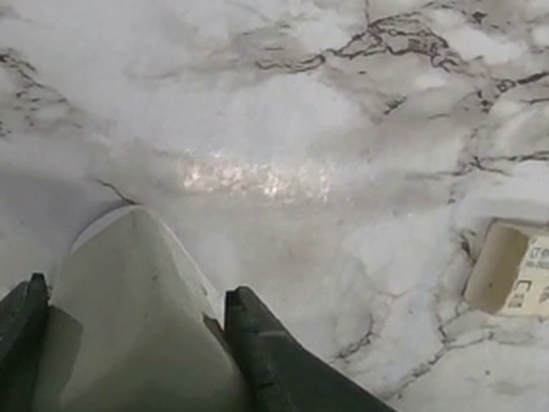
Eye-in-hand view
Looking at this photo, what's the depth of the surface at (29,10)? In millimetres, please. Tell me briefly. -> 173 mm from the camera.
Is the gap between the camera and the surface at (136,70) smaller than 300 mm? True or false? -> True
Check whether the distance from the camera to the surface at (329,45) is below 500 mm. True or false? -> True
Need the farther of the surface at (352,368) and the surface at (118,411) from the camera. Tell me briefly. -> The surface at (352,368), I'd say.
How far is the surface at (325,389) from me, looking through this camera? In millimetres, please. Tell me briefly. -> The depth is 92 mm.
